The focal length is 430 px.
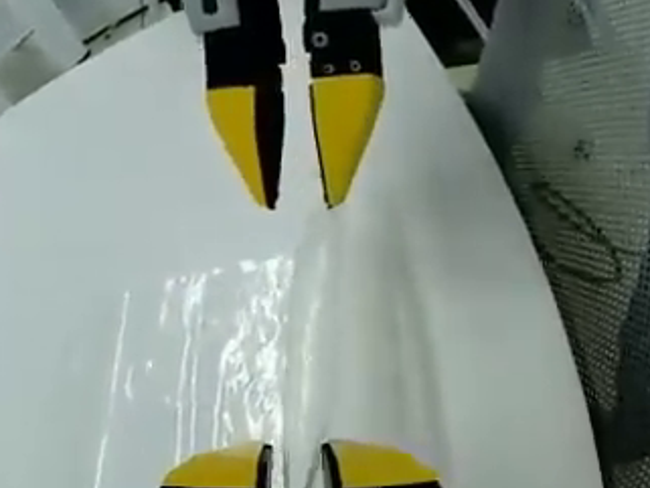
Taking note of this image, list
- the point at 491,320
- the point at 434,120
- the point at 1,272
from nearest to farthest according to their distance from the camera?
the point at 491,320 < the point at 434,120 < the point at 1,272

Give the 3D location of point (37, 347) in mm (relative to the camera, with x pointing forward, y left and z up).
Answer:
(264, 216, -79)

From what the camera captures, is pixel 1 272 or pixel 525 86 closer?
pixel 525 86

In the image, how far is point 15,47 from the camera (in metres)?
2.681

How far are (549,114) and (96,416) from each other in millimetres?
324

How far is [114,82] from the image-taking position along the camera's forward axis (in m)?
0.558

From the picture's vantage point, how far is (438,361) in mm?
181

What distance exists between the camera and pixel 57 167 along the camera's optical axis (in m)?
0.440

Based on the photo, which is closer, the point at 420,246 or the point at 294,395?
the point at 294,395

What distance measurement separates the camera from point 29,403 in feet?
0.765

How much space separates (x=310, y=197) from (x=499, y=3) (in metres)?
0.186

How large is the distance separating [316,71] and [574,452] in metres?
0.176

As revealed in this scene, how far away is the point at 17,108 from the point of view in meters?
0.763

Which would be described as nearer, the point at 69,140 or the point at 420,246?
the point at 420,246

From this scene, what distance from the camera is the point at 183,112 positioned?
0.402 meters

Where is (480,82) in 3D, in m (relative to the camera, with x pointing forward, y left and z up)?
(0.288, -0.117, 0.119)

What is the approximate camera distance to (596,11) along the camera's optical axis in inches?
6.42

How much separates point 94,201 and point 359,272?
274mm

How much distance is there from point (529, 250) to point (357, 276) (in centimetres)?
9.1

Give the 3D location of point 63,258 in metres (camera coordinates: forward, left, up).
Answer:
(0.320, 0.224, -0.012)

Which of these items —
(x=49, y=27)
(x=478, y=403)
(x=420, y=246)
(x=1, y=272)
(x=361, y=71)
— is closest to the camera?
(x=361, y=71)

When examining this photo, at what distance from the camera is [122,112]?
0.466 metres

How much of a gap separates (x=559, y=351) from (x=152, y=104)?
458 millimetres
